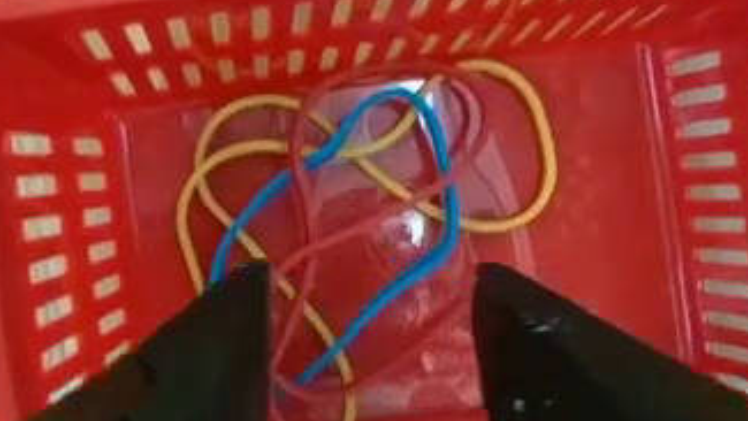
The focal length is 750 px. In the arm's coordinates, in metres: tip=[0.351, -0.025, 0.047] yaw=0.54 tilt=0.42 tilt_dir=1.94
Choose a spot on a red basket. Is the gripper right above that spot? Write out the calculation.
Red basket: pixel (710, 31)
Spot straight below the gripper: (332, 261)
Error right in the image ≈ 0.075 m
Error up in the image ≈ 0.048 m
Image right, in the arm's axes = (cos(yaw), sin(yaw)) = (cos(0.54), sin(0.54)) = (0.858, 0.514)
Image up, in the arm's axes = (-sin(yaw), cos(yaw)) = (-0.514, 0.858)
Move = error right * image right + error up * image up = 0.075 * (0.858, 0.514) + 0.048 * (-0.514, 0.858) = (0.040, 0.080) m
Goal = tip + move = (0.351, -0.025) + (0.040, 0.080) = (0.391, 0.055) m
Length of the move = sqrt(0.040^2 + 0.080^2) = 0.089 m
Lined up (within 0.02 m)? 0.089 >= 0.02, so no
